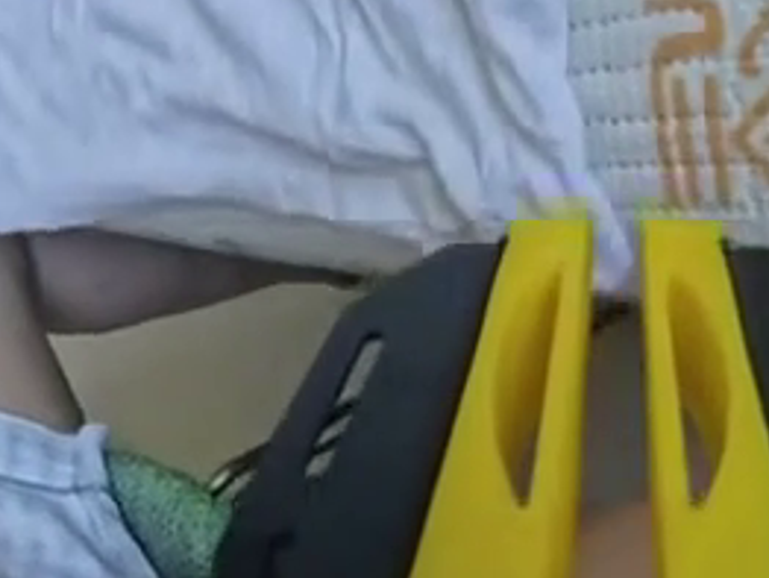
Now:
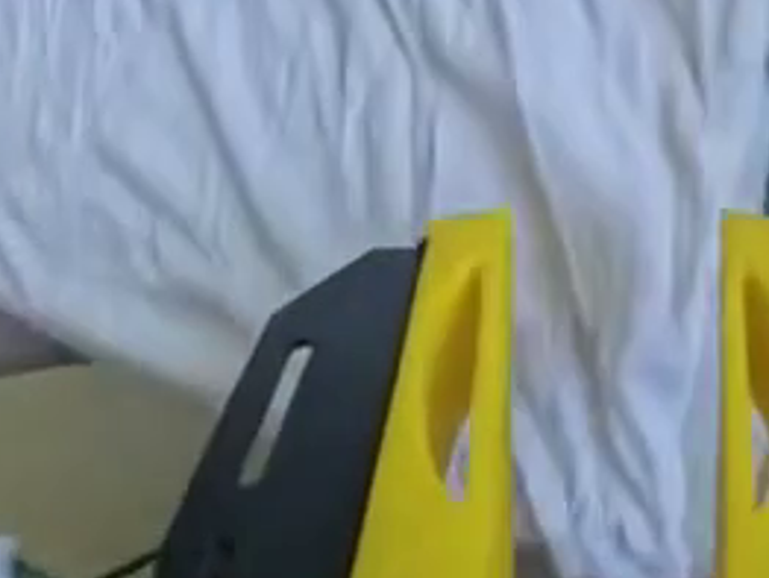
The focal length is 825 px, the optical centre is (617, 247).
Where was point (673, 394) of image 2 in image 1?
[542, 34]
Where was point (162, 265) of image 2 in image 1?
[154, 92]
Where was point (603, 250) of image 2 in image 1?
out of view
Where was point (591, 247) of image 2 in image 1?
out of view
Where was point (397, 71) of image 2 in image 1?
out of view
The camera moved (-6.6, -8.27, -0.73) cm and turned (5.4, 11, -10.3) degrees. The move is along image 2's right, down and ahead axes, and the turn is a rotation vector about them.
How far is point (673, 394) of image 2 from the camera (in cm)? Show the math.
Same point in image 1: (542, 34)
Lens distortion: small
Without the rotation = (542, 34) rotated by (-5.4, -11, 10.3) degrees = (415, 85)
Parallax in y = 85 - 394 = -309 px
Pixels from centre = 85 - 247 = -162 px
Depth = (focal length * move down - pixels from centre * move ahead) / parallax = (825 * (-8.27) - (-162) * (-0.73)) / (-309) = (-6822.75 - 118.26) / (-309) = -6941.01 / (-309) = 22.5 cm
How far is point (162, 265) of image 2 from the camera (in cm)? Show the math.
Same point in image 1: (154, 92)
Lens distortion: too large to triangulate
Depth ~ 27.8 cm
